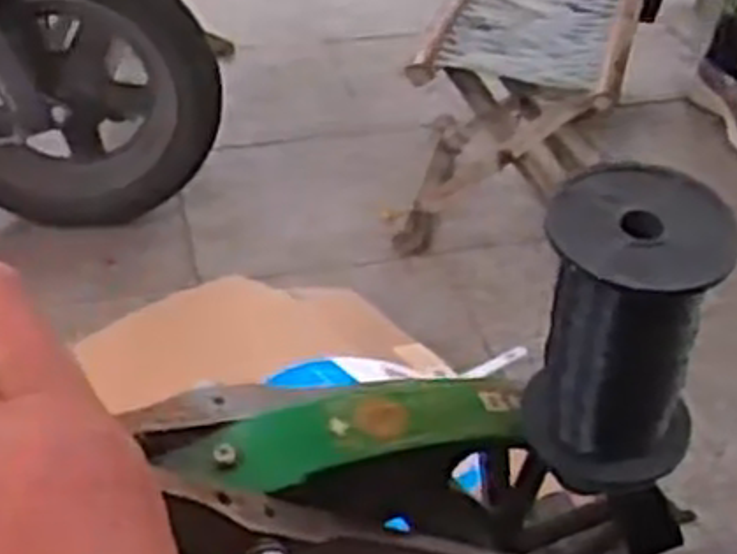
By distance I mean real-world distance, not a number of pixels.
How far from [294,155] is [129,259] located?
0.835 feet

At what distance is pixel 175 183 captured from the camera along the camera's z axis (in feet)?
4.486

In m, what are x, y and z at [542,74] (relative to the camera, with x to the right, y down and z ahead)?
(0.181, -0.211, 1.263)

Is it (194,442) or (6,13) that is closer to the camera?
(194,442)

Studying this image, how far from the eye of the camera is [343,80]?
1.641 metres

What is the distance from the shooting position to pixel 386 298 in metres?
1.342

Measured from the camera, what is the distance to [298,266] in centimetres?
136.0

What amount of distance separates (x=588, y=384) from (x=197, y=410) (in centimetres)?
12.9

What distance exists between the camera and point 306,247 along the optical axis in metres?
1.387

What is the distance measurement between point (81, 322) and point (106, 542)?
1054 millimetres

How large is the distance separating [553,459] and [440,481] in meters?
0.053

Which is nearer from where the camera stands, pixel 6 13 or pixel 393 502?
pixel 393 502

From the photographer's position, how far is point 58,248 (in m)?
1.380

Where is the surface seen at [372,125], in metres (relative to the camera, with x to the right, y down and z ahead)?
(0.005, -0.196, 1.580)

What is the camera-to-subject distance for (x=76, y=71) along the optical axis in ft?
4.397

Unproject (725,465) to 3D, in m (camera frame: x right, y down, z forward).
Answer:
(0.305, 0.160, 1.061)

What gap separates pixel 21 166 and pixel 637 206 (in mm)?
1111

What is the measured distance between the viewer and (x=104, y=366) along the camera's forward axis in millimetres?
1148

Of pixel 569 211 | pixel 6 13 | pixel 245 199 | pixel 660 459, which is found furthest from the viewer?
pixel 245 199

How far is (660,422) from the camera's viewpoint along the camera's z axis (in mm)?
409

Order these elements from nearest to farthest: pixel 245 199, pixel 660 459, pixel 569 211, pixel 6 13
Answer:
pixel 569 211 → pixel 660 459 → pixel 6 13 → pixel 245 199
